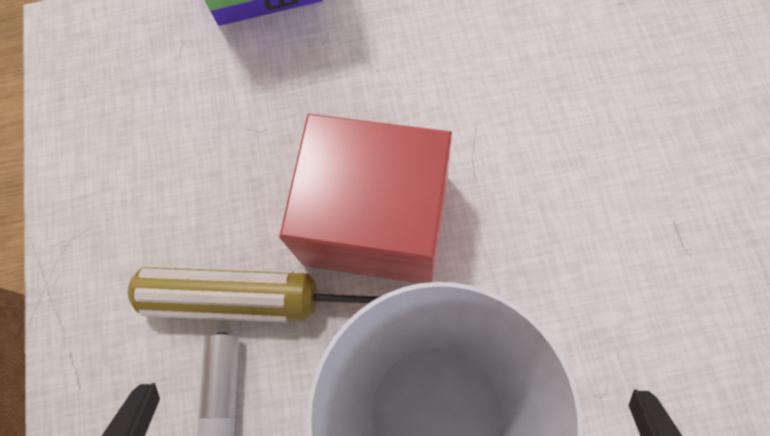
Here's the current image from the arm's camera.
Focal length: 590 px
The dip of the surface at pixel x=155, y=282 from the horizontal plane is 8 degrees.
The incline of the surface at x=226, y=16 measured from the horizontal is 90 degrees.
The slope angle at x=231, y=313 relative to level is 53 degrees.
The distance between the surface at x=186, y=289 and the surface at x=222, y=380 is 3.9 cm.
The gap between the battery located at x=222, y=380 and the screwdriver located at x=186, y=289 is 0.5 cm.
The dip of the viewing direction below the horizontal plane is 72 degrees.
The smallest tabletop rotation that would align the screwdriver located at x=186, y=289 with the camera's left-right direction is 3 degrees.
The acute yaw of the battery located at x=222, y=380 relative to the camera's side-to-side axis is 89 degrees.
